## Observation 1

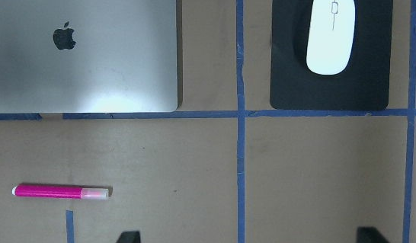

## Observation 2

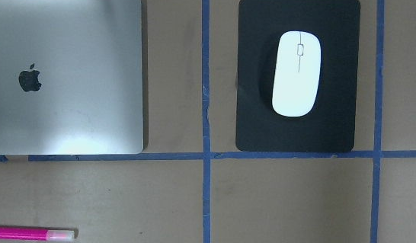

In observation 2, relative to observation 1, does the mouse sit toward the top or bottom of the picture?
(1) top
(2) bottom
2
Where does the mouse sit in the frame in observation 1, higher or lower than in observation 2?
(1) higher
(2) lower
1
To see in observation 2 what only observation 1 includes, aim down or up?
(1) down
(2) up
1
